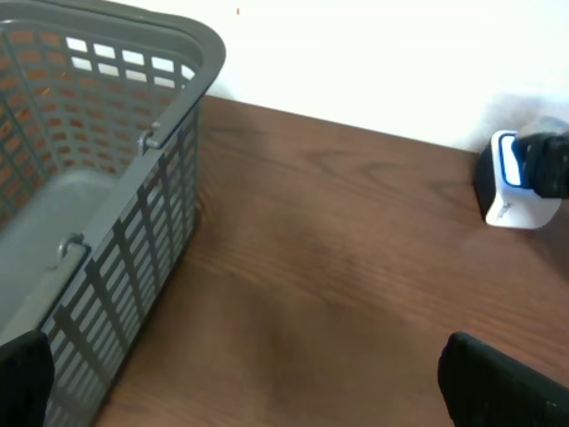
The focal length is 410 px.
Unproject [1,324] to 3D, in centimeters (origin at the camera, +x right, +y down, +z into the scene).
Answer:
(-32.7, 12.9, 44.1)

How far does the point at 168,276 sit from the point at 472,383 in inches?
16.98

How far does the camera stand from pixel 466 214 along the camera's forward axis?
0.64 meters

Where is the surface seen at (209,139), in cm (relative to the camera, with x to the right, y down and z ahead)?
(-12.9, -12.6, 68.8)

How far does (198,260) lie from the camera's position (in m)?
0.54

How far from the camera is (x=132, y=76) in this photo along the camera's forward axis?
44.4cm

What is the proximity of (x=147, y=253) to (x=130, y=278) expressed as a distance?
0.113 feet

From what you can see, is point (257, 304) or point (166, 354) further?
point (257, 304)

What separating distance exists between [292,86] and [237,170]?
18.7 centimetres

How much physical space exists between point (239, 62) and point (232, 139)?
5.31 inches

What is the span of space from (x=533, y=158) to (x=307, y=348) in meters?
0.33

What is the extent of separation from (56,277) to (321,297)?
0.37 meters

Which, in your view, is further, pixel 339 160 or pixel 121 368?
pixel 339 160

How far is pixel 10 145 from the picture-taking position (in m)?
0.47

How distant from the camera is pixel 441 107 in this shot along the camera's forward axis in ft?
2.22

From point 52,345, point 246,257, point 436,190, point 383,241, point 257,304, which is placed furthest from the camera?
point 436,190

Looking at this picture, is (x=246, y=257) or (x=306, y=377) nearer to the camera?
(x=306, y=377)

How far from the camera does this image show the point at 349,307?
20.59 inches

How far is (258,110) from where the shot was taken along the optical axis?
0.75 metres

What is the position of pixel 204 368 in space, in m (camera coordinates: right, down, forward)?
(-0.091, 0.176, 0.458)

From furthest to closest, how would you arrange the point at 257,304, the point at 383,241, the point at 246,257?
the point at 383,241 → the point at 246,257 → the point at 257,304

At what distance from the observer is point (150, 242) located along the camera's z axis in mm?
365

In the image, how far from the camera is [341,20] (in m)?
0.61
